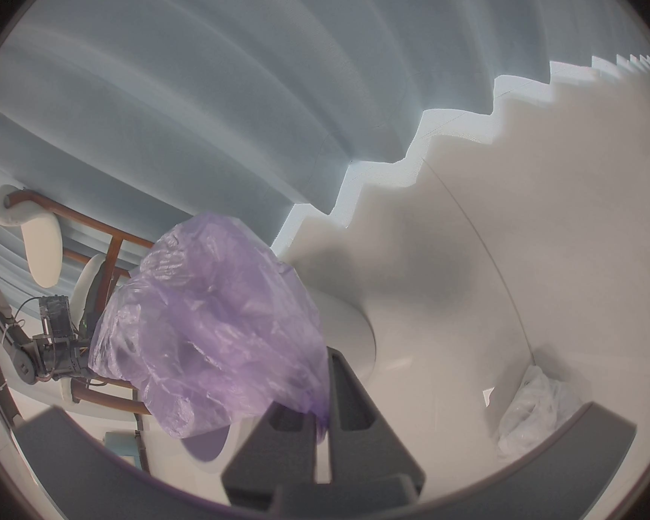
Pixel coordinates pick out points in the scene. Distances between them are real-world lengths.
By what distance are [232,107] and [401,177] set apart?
1.015ft

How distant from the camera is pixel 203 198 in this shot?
361 mm

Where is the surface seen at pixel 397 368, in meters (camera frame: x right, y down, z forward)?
(0.105, 0.156, 0.249)

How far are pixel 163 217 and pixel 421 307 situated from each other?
23.83 inches

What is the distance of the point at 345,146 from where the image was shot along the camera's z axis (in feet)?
1.17

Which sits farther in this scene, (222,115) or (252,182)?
(252,182)

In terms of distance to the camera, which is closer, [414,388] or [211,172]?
[414,388]

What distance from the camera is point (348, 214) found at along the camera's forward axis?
396mm

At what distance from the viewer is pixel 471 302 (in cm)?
21.6

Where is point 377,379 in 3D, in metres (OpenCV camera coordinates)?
(0.079, 0.181, 0.260)

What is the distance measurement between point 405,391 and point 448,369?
2.61 inches

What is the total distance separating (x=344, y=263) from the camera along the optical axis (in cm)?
37.2

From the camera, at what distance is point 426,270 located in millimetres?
272

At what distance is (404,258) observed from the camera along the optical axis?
30.1cm

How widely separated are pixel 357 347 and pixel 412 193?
276 mm

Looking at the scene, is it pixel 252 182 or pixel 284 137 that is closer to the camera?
pixel 284 137

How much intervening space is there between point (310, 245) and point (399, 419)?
0.37 metres

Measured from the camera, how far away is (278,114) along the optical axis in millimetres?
250

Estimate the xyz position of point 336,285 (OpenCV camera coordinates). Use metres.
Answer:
(0.022, 0.049, 0.369)

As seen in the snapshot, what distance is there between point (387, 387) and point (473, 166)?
1.214 feet

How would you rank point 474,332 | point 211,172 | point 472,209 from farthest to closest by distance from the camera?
point 211,172 > point 472,209 > point 474,332

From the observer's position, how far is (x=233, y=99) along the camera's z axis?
199 millimetres

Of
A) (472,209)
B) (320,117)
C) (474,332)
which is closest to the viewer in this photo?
(474,332)
